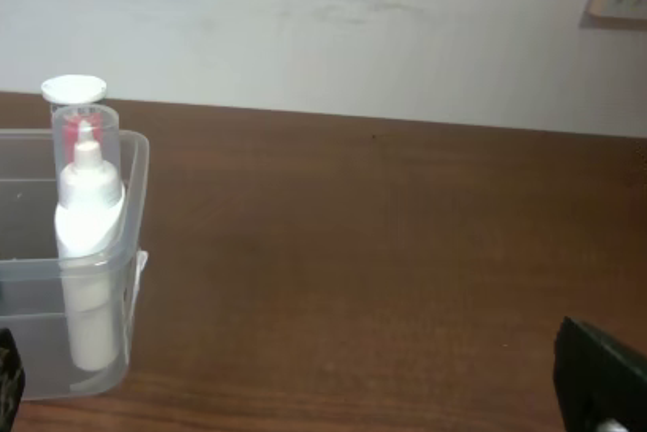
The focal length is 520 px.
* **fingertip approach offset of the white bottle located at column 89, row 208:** 141 millimetres.
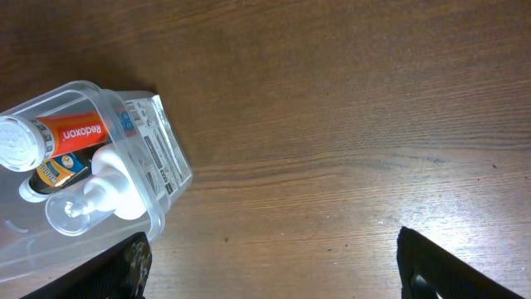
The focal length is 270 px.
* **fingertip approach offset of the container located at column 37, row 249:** 206 millimetres.
